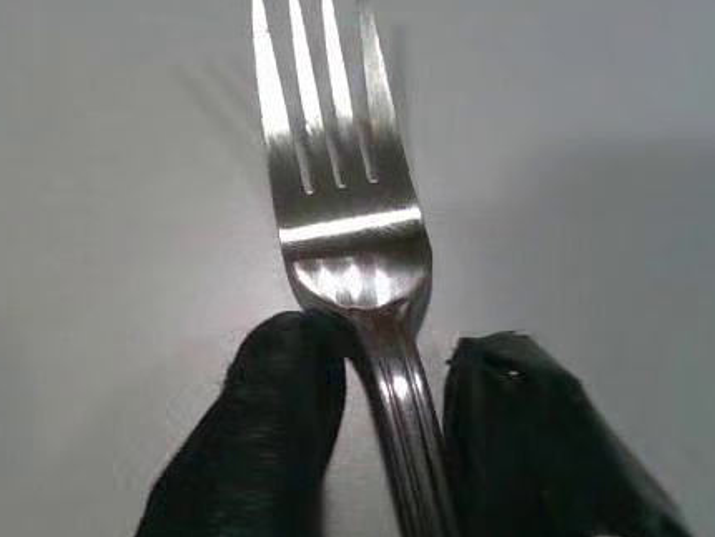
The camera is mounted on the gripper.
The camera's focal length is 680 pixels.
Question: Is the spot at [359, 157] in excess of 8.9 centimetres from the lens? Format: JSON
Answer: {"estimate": true}

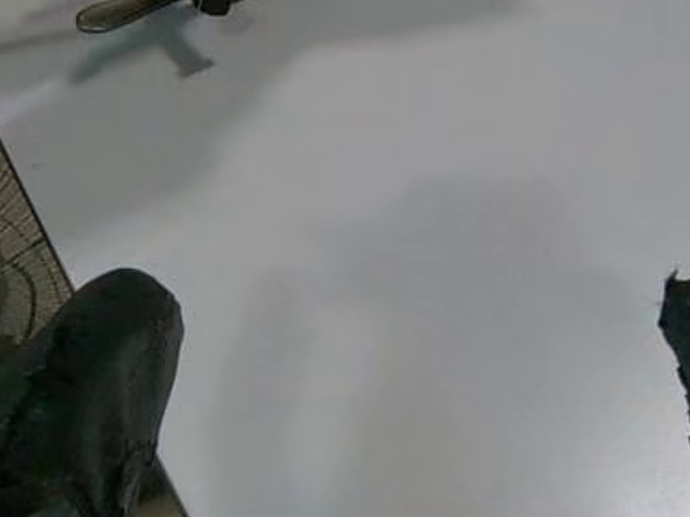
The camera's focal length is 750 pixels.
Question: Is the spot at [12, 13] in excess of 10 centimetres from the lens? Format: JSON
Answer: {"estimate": true}

